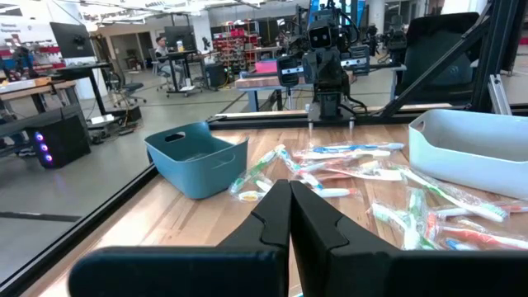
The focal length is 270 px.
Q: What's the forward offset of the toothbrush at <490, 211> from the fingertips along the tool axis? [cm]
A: roughly 19 cm
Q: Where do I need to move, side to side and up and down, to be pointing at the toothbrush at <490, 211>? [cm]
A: 27 cm to the right, 13 cm down
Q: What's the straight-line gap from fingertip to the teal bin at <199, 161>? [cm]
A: roughly 33 cm
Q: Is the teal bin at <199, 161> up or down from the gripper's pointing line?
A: down
